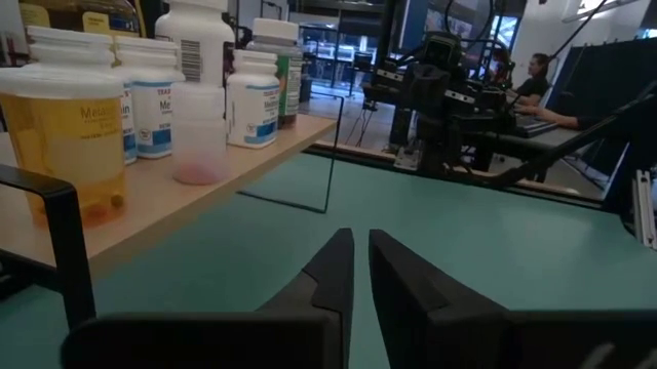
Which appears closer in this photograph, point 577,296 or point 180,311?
point 180,311

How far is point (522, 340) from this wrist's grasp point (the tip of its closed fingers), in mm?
75

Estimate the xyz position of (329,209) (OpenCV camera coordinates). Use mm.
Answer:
(-4, 36, 541)

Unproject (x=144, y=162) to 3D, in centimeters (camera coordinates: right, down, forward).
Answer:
(-13.4, -1.8, 23.7)

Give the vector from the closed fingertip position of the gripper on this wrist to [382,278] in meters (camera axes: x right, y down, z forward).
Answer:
(0.003, 0.004, -0.024)

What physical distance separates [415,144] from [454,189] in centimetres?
14.8

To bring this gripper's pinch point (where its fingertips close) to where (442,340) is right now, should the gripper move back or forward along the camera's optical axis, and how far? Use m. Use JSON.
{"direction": "back", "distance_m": 0.058}

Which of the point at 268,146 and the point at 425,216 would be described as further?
the point at 425,216

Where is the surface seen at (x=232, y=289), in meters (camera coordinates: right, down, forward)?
(-0.103, 0.106, 0.345)

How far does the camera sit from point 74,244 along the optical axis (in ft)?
0.404

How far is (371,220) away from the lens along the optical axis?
522 mm

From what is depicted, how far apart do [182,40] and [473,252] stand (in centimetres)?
43.3

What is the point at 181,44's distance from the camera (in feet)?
0.851

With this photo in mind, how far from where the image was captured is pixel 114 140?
15.5cm

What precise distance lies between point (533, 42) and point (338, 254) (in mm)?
5032

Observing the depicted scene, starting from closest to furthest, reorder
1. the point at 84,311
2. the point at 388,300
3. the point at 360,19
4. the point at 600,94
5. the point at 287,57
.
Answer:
the point at 388,300 → the point at 84,311 → the point at 287,57 → the point at 600,94 → the point at 360,19

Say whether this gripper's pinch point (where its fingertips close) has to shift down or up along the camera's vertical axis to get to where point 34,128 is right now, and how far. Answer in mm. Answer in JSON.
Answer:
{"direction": "up", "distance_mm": 43}

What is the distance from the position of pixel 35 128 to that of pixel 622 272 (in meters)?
0.645

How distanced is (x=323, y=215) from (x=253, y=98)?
0.881ft

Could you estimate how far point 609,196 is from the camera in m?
0.653

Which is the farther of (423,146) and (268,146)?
(423,146)

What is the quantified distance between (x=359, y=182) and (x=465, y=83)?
0.262m

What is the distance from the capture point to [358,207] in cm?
56.1

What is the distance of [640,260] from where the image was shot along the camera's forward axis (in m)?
0.500

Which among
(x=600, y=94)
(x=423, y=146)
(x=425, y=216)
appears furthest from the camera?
(x=600, y=94)

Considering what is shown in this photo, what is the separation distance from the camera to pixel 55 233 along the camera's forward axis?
118 millimetres

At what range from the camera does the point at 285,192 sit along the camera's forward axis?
0.586 meters
